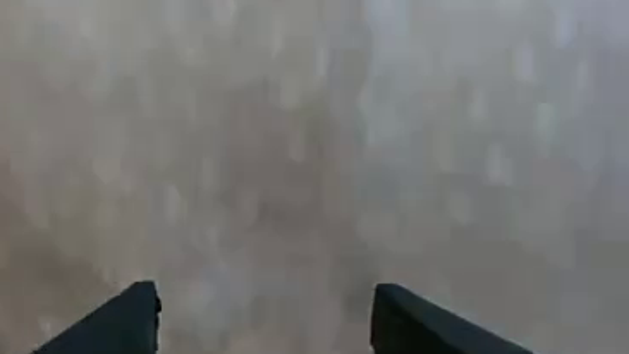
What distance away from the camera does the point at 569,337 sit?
4.59 inches

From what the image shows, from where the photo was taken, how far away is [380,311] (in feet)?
0.33

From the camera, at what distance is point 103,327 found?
77 millimetres

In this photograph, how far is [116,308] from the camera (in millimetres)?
85

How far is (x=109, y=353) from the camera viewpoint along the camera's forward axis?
71mm

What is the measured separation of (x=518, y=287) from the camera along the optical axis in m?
0.11
